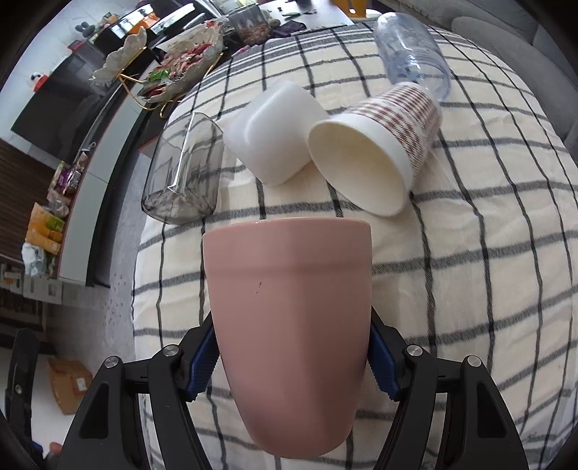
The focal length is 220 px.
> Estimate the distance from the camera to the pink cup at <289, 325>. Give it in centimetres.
6.9
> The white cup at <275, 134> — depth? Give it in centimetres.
13.0
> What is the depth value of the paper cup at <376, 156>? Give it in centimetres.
9.9
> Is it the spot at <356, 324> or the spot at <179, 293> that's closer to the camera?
spot at <356, 324>
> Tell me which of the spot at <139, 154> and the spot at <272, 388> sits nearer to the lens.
spot at <272, 388>
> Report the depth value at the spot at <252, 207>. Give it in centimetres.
18.2
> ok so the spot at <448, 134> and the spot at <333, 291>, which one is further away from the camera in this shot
spot at <448, 134>
